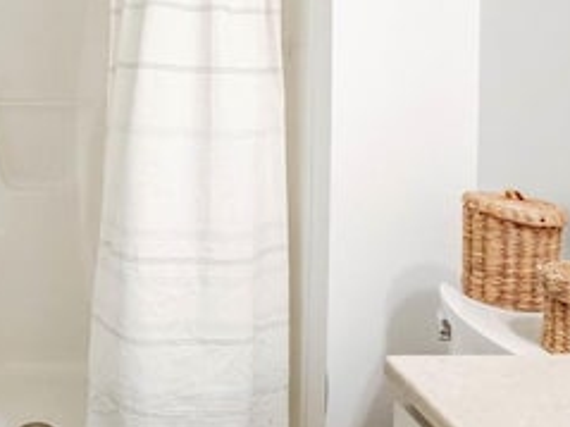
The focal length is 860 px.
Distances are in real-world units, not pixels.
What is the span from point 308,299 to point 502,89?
0.55 metres

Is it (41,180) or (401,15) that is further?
(41,180)

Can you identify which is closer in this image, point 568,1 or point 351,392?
point 568,1

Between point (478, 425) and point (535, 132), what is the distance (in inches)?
36.3

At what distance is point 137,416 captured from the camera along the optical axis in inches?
67.6

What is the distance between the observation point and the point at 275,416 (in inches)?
72.4

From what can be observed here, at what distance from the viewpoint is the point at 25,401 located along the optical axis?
2.40 metres

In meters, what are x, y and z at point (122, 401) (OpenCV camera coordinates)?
(-0.32, 0.37, 1.72)

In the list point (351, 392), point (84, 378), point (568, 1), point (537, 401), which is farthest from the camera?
point (84, 378)

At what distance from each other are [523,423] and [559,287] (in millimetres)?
477

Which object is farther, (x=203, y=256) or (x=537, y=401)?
(x=203, y=256)

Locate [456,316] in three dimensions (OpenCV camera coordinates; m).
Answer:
(0.26, 0.16, 1.47)

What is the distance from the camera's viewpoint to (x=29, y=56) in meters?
2.57

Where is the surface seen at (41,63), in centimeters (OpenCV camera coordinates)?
(-76, -47, 259)

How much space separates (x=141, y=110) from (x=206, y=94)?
133 mm

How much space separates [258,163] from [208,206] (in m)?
0.13

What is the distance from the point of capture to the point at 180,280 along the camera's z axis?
1.70m

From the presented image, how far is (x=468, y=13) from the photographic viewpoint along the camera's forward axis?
173 centimetres

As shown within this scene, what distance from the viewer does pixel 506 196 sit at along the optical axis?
154 cm

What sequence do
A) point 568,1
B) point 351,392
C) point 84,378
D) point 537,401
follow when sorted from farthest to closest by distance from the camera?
point 84,378, point 351,392, point 568,1, point 537,401

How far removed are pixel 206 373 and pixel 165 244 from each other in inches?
10.5

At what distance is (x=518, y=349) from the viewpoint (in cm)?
133

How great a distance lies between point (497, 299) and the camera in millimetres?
1491
